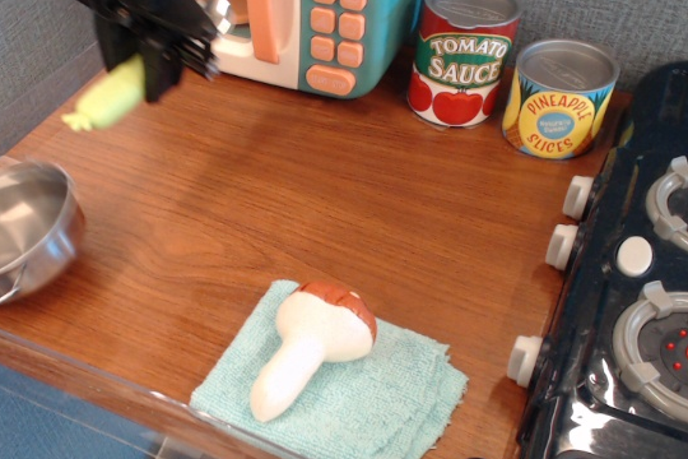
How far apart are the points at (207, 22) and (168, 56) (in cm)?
3.1
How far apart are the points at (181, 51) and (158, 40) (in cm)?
1.4
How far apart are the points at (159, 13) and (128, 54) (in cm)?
6.1
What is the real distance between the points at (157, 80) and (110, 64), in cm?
3.9
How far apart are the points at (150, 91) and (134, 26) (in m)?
0.039
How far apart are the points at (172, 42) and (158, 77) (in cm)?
2.4
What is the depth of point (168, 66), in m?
0.445
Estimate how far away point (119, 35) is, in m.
0.458
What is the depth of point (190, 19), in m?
0.424
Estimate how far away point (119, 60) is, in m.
0.473
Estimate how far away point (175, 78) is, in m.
0.478
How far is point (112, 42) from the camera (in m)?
0.457
